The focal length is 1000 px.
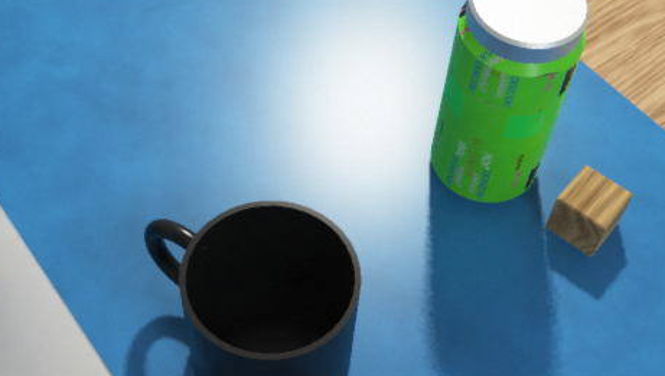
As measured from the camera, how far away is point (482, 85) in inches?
20.44

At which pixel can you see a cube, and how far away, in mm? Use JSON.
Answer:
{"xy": [587, 211], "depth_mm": 566}

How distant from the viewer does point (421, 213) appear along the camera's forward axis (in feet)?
1.962

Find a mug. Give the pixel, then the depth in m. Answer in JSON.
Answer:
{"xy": [264, 306], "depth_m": 0.554}

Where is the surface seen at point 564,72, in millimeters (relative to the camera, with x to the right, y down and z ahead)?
(118, -59, 510)

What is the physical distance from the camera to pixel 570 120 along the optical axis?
643 millimetres

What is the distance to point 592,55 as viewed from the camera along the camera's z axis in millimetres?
1556

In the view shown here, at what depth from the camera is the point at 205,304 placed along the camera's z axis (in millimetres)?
538

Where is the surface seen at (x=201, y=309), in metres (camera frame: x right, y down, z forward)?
(-0.070, 0.064, 0.533)

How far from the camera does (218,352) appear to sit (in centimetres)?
46.0

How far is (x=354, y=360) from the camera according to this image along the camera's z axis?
54.2cm

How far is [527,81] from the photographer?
50.6 cm
